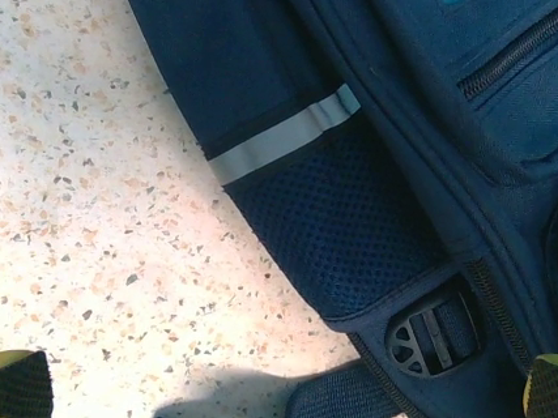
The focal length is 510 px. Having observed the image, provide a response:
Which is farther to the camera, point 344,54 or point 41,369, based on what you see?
point 344,54

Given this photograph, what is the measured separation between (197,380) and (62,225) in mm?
76

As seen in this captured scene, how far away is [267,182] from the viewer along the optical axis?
0.541 feet

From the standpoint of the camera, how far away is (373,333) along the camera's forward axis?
181mm

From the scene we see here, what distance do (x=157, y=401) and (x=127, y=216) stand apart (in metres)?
0.068

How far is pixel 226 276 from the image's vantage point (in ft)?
0.654

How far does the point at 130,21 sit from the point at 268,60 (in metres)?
0.062

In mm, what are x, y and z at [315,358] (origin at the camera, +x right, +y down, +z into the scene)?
(15, 63, 217)

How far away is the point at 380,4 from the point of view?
14.5cm

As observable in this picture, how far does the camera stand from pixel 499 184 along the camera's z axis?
0.537 ft

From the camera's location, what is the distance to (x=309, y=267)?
169 millimetres

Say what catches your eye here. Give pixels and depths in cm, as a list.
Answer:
- black buckle (433, 337): 18.4 cm

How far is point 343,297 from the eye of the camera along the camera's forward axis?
17.0cm

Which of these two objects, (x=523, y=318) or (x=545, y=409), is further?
(x=523, y=318)

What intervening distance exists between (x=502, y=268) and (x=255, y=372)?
0.101 metres

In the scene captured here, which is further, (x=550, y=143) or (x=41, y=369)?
(x=550, y=143)

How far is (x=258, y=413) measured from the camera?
0.204 meters

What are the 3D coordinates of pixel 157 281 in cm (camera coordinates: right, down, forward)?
(-4.4, 2.6, 18.7)
